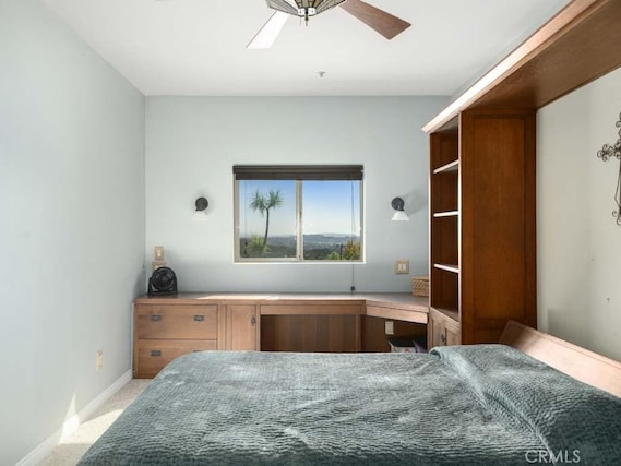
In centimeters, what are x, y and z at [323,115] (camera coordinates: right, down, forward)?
(12, -107, 408)

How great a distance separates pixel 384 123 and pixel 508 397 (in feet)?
9.81

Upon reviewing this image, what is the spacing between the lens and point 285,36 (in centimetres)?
283

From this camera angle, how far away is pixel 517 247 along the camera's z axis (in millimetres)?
2612

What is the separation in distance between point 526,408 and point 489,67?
2645 millimetres

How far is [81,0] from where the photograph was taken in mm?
2396

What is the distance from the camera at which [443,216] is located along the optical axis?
306 centimetres

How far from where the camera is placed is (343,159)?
13.4 feet

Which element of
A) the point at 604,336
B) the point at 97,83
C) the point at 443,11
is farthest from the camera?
the point at 97,83

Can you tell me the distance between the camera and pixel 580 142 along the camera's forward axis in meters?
2.17

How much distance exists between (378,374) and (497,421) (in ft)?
1.93

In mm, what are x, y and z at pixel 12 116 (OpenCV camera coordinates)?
(-1461, -572, 2189)

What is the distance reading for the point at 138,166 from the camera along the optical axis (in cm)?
390

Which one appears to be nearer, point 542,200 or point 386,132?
point 542,200

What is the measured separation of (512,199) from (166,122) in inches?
117

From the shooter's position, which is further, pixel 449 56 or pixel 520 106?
pixel 449 56

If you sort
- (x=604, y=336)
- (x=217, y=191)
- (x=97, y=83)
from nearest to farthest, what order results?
(x=604, y=336) → (x=97, y=83) → (x=217, y=191)

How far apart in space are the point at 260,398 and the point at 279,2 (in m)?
1.52

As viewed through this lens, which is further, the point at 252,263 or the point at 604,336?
the point at 252,263

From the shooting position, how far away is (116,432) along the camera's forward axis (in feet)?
4.54

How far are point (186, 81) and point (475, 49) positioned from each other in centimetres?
221

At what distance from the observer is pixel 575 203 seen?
221 centimetres

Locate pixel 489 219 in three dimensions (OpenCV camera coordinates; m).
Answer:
(1.03, -0.08, 2.61)
